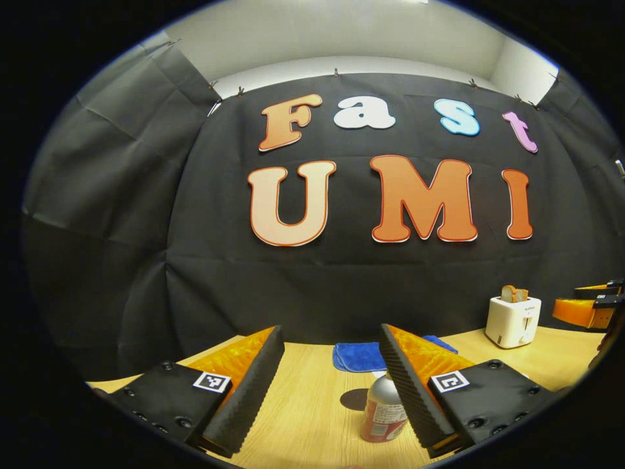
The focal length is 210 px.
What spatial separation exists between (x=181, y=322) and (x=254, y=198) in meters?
0.539

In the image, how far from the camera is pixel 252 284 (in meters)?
0.590

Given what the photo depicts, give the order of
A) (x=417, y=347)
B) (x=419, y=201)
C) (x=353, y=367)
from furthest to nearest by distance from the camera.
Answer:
1. (x=419, y=201)
2. (x=353, y=367)
3. (x=417, y=347)

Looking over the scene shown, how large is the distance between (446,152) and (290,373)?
2.930 feet

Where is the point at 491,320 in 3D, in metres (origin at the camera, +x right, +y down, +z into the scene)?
(0.555, 0.309, 0.415)

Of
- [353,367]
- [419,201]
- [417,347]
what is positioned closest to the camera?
[417,347]

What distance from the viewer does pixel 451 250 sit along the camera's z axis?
52.5 cm

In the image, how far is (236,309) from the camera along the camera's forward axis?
1.928ft

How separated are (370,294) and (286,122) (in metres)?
0.698

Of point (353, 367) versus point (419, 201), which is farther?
point (419, 201)

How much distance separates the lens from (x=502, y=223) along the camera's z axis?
1.539ft

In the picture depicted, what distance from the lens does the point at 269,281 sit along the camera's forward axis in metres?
0.587

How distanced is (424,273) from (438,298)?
0.108 metres

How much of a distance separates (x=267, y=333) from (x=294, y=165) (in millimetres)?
583

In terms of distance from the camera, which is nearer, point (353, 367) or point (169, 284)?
point (353, 367)

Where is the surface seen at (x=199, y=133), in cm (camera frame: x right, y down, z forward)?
(-47.7, -47.1, 67.5)

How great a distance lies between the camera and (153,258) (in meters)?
0.528

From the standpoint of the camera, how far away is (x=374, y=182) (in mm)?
579

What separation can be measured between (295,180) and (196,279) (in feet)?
1.587

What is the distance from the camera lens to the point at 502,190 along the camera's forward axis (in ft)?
1.550

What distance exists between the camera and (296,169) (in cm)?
61.1

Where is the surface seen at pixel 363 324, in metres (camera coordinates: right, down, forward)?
(0.147, 0.300, 0.548)

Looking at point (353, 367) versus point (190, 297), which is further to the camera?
point (190, 297)
